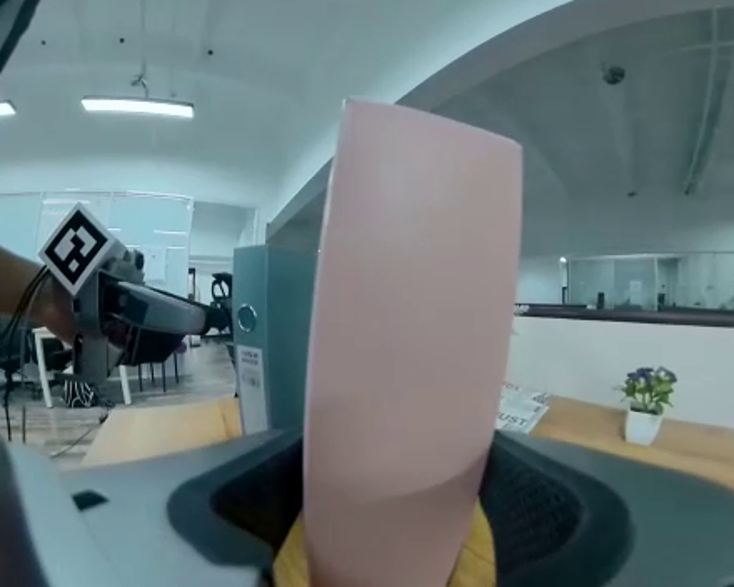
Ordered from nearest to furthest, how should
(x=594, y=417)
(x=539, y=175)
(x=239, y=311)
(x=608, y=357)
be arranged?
(x=239, y=311) < (x=594, y=417) < (x=608, y=357) < (x=539, y=175)

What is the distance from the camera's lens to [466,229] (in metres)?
0.07

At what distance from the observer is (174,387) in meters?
2.42

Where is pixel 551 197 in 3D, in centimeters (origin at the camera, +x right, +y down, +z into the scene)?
(393.1, -213.9, 443.5)

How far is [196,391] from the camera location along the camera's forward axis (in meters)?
2.40

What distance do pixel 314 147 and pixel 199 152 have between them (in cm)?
197.7

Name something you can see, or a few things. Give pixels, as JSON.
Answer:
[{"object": "small potted plant", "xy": [649, 387]}]

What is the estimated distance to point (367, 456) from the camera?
0.217 feet

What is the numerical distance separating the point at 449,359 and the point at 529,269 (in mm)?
6609

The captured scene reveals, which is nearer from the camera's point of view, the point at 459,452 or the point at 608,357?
the point at 459,452

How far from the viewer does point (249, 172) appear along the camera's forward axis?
10.978 ft

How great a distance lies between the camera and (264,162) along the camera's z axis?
343.9cm

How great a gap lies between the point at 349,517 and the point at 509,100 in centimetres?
389.7

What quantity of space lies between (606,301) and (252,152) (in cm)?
712.3

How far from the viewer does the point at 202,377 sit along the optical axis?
2837 millimetres

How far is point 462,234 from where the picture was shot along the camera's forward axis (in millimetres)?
67

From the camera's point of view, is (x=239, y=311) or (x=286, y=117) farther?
(x=286, y=117)

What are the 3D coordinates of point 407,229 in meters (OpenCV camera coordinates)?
(0.011, -0.017, 0.066)
